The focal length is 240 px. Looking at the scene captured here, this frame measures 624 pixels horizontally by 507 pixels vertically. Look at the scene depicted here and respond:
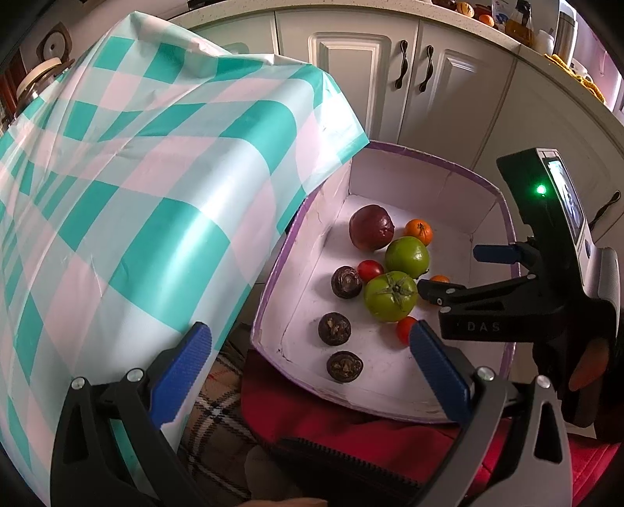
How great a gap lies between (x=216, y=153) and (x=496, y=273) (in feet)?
1.082

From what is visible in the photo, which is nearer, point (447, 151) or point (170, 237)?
point (170, 237)

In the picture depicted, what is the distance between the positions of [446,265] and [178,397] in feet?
1.201

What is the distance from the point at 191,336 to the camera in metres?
0.096

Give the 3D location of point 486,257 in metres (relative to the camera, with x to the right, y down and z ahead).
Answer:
(0.179, 0.001, 0.199)

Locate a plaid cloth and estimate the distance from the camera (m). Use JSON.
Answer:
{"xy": [218, 394], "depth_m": 0.180}

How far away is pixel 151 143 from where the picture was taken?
0.135 m

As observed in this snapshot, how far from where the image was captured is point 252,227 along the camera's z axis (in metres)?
0.151

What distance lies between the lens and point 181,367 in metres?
0.079

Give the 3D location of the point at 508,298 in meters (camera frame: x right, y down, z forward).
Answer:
(0.111, 0.024, 0.100)

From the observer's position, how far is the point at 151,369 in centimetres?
6.7

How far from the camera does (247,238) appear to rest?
14.6 cm

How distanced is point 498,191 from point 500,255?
0.491 ft

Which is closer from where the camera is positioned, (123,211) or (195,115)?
(123,211)

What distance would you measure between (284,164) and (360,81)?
42.4cm

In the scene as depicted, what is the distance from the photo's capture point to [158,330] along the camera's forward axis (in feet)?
0.280

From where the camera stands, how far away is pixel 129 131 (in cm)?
15.7
